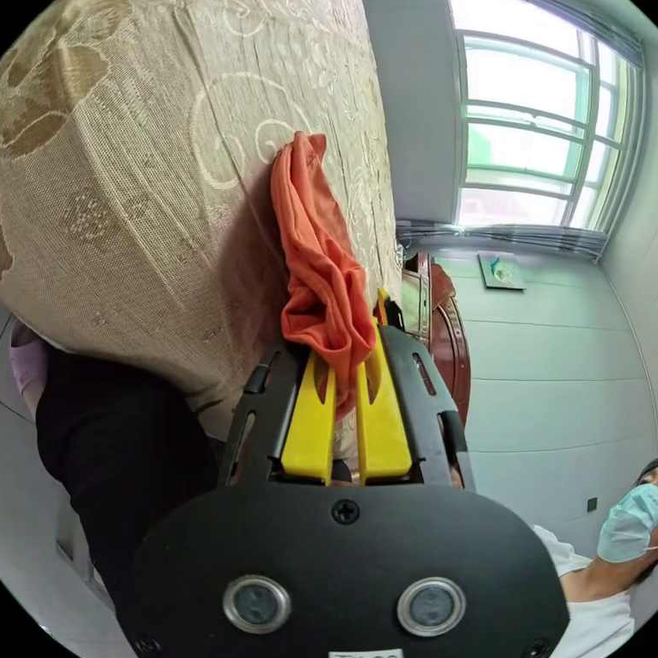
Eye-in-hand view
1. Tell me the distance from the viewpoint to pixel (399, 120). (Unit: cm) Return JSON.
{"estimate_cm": 182.9}
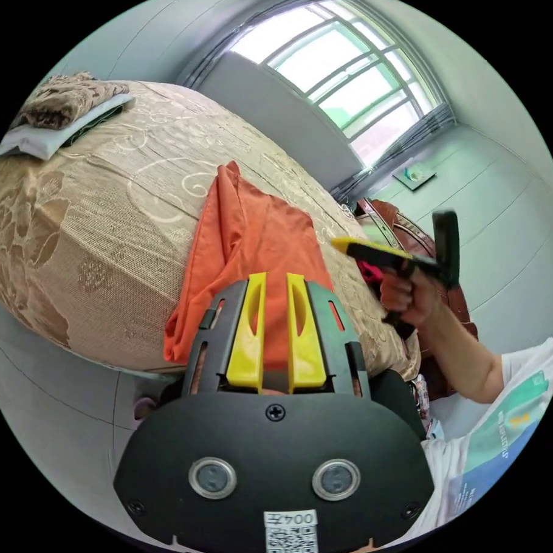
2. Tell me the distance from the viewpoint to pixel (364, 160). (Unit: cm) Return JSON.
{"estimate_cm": 235.8}
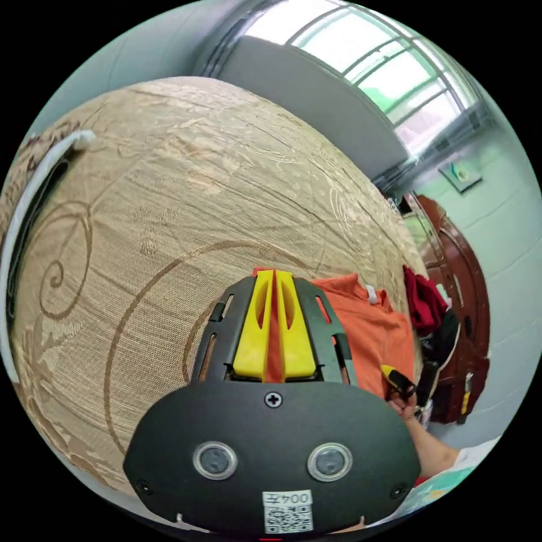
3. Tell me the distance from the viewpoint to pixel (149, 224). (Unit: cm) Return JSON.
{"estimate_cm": 16.8}
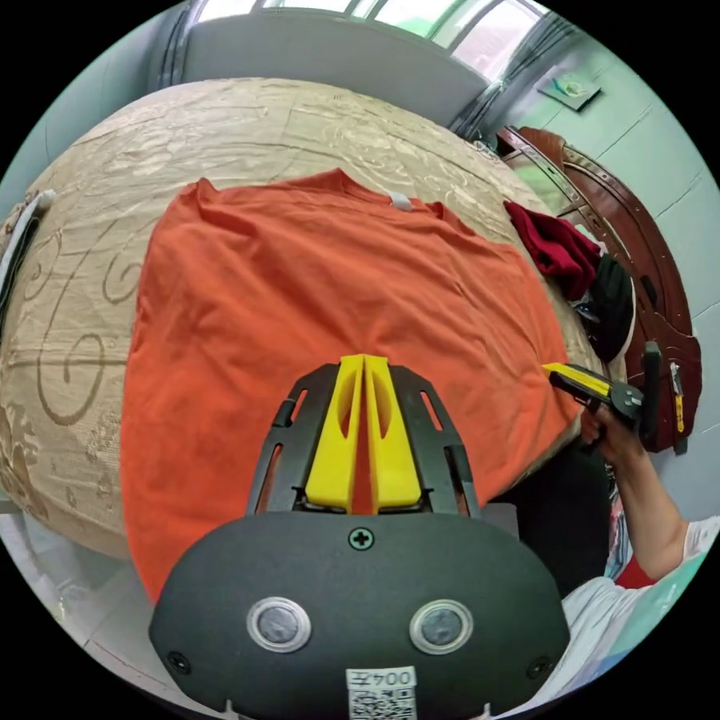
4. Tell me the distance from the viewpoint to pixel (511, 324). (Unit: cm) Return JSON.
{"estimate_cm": 32.0}
